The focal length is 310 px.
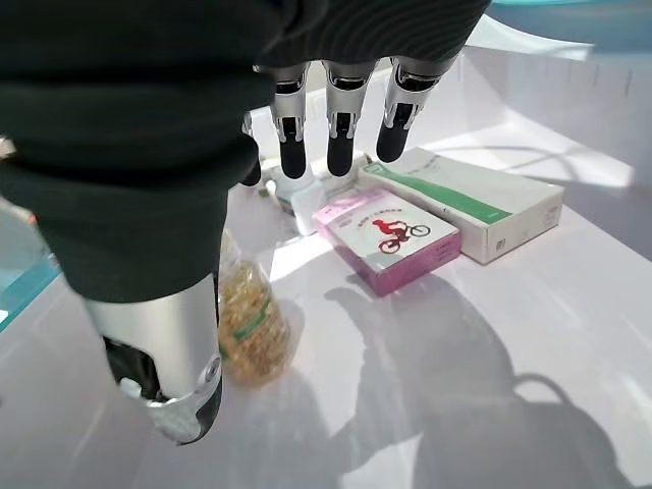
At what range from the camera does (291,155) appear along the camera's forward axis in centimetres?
13.6

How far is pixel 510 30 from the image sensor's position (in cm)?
27.2

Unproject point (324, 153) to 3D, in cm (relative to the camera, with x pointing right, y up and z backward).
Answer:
(0.5, 13.6, -44.8)

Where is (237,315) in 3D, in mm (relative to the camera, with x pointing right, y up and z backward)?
(-51, -41, -195)

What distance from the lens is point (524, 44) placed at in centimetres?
25.9

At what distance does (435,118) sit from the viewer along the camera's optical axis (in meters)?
0.412

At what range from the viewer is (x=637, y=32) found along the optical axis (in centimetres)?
15.3

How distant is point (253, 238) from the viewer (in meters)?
0.355

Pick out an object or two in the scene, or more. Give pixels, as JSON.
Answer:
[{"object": "small jar", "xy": [249, 321]}, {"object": "white-and-green box", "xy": [464, 201]}, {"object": "pink box", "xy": [388, 236]}]

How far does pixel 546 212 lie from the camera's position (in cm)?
23.5

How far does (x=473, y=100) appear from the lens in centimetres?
39.4
